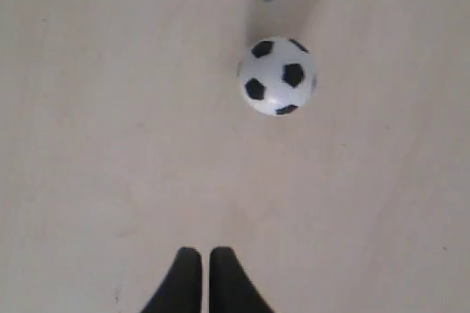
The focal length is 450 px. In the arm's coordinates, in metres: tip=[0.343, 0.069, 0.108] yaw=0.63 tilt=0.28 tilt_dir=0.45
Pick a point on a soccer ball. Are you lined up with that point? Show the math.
Soccer ball: pixel (278, 78)
Going straight down, the gripper lands at: (147, 137)
Error right in the picture ~ 0.050 m
Error up in the picture ~ 0.036 m
Picture right, in the arm's axes = (cos(yaw), sin(yaw)) = (cos(0.63), sin(0.63)) = (0.808, 0.589)
Picture up, in the arm's axes = (-sin(yaw), cos(yaw)) = (-0.589, 0.808)
Move = error right * picture right + error up * picture up = 0.050 * (0.808, 0.589) + 0.036 * (-0.589, 0.808) = (0.019, 0.059) m
Goal = tip + move = (0.343, 0.069) + (0.019, 0.059) = (0.362, 0.128) m
Length of the move = sqrt(0.019**2 + 0.059**2) = 0.062 m
Lined up (within 0.02 m)? 0.062 >= 0.02, so no
